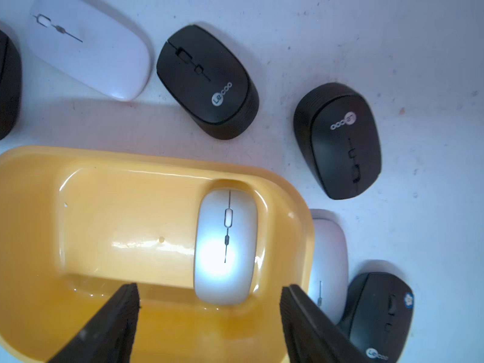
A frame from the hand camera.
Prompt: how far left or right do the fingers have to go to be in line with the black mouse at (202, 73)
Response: 1.2 centimetres to the left

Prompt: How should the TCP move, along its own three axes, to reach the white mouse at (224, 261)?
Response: 0.8 centimetres to the right, 5.8 centimetres down and 7.4 centimetres forward

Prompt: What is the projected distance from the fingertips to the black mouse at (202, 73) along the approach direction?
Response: about 12.1 centimetres

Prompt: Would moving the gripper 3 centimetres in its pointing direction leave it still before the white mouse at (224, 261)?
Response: yes

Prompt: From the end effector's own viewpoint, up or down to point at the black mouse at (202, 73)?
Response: up

